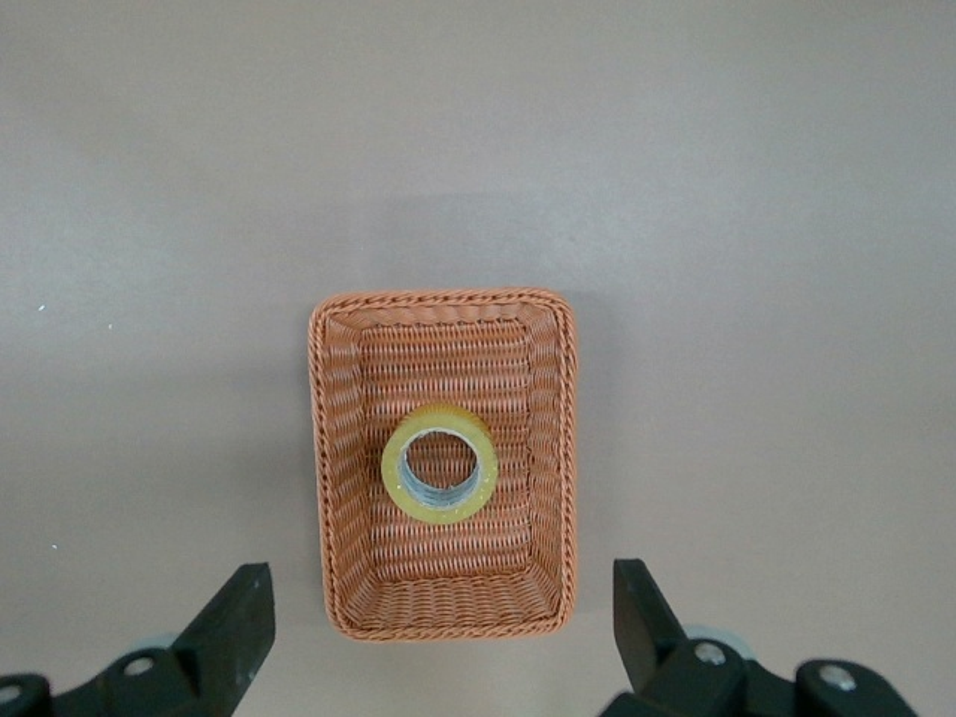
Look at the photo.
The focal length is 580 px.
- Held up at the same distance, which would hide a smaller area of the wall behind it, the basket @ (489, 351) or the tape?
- the tape
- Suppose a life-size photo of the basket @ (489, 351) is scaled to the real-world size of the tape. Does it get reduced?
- yes
